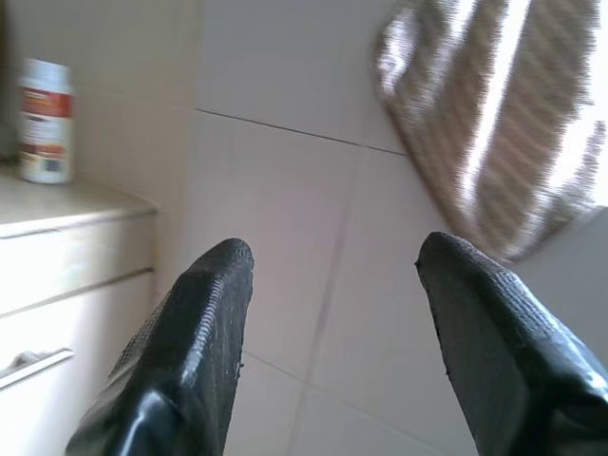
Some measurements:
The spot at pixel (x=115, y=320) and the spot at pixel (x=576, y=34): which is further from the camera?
The spot at pixel (x=115, y=320)
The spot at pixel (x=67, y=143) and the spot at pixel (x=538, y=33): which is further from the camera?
The spot at pixel (x=67, y=143)
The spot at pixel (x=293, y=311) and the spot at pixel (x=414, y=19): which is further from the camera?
The spot at pixel (x=293, y=311)
